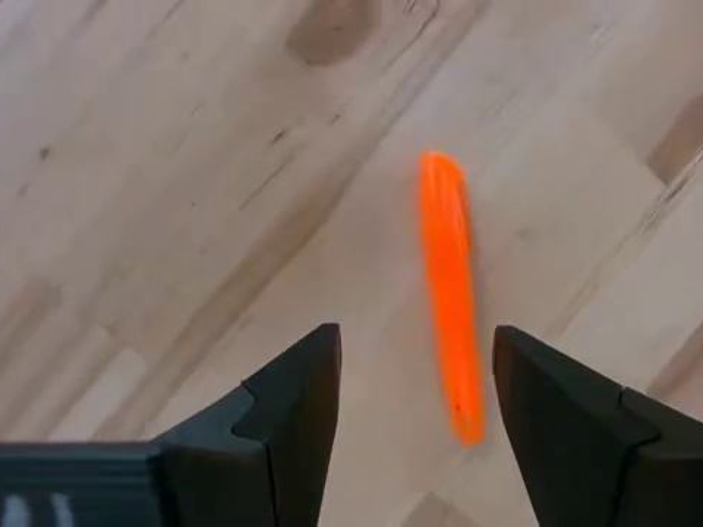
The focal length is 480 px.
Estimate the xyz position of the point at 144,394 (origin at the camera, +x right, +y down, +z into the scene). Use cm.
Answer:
(-5.9, 3.8, 14.0)

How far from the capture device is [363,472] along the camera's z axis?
0.150 meters

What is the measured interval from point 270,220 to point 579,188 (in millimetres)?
97

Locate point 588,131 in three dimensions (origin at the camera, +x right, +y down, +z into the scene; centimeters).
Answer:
(7.5, -4.2, 14.5)

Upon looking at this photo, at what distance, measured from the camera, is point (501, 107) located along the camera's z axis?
14.1 centimetres

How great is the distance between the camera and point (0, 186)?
0.130 meters

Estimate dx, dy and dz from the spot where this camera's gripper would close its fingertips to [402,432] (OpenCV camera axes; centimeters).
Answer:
(-0.1, 3.4, 4.1)

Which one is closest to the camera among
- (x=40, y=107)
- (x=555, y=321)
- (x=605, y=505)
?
(x=605, y=505)

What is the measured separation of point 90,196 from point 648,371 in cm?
18.3

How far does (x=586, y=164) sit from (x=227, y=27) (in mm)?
114

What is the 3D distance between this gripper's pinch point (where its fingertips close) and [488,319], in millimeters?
48

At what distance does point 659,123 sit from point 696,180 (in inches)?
0.94

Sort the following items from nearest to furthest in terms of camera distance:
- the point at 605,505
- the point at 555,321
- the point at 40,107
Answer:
the point at 605,505 → the point at 40,107 → the point at 555,321

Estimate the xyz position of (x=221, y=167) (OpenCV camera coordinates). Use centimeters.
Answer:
(-3.6, -2.7, 13.5)

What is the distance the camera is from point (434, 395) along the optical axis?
14.9 cm

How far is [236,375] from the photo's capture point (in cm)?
14.2

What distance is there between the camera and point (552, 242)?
148mm

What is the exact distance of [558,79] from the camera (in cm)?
14.2

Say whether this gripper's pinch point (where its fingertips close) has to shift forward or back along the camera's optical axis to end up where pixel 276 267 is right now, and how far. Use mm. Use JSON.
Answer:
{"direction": "forward", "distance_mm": 31}

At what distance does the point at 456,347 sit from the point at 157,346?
0.288 feet

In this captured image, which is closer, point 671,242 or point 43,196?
point 43,196

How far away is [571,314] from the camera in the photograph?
151 mm

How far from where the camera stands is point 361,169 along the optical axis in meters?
0.139

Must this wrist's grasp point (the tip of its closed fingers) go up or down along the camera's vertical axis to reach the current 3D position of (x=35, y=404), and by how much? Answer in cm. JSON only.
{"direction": "down", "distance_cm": 1.9}

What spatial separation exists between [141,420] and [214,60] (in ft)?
0.341

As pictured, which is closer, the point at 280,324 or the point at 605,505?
the point at 605,505
